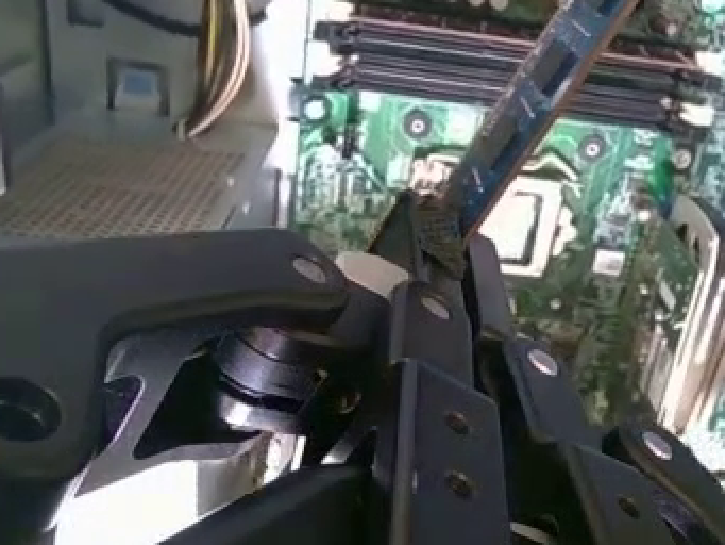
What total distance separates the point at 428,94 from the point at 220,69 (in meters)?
0.085

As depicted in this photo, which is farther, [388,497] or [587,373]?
[587,373]

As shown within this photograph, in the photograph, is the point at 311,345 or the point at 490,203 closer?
the point at 311,345

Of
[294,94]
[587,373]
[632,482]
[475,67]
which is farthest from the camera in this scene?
[587,373]

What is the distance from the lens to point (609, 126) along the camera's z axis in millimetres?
350

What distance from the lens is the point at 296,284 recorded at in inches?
4.27

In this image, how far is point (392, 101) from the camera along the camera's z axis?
35.3 centimetres

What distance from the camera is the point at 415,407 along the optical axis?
90mm

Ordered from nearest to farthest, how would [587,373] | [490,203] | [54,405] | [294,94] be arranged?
[54,405] → [490,203] → [294,94] → [587,373]

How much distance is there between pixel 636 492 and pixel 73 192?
23.7 cm

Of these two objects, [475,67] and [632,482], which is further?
[475,67]

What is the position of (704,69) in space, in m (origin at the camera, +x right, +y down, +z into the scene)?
(0.132, -0.079, 0.318)

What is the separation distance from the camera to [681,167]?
1.161ft

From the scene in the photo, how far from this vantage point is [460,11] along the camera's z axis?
1.081 feet

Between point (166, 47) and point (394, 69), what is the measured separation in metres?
0.097

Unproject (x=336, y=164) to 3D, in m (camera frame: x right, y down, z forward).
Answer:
(-0.011, -0.046, 0.367)

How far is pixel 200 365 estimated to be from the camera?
0.107 m

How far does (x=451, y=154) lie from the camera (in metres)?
0.358

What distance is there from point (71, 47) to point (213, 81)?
0.066 m

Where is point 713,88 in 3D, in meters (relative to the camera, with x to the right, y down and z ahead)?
(0.137, -0.072, 0.322)

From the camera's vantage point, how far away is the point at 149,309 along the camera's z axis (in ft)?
0.288

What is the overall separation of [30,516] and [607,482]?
0.059 metres

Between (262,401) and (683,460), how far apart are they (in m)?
0.057
